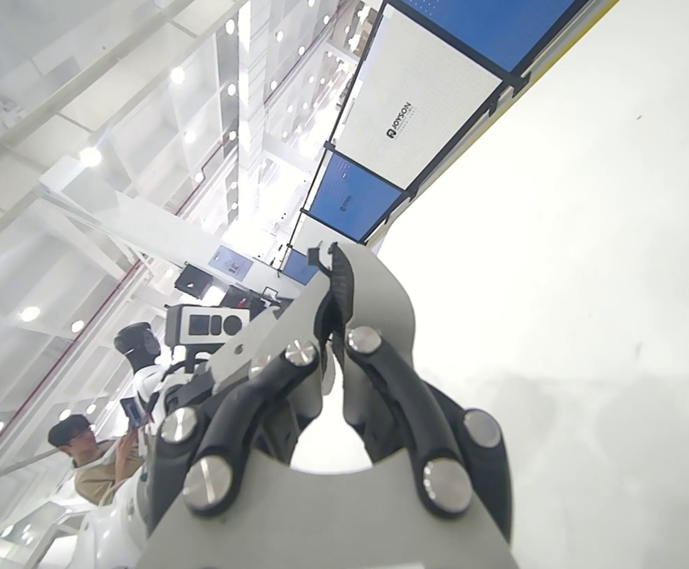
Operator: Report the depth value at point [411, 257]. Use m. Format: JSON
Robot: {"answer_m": 0.51}
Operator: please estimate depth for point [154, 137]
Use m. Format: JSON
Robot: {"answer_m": 6.45}
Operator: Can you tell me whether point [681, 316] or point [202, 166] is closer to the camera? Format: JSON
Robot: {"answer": "point [681, 316]"}
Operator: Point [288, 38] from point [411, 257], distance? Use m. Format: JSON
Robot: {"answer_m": 9.31}
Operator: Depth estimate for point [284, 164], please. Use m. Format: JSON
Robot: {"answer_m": 8.00}
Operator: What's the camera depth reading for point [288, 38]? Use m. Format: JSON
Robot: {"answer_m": 7.37}
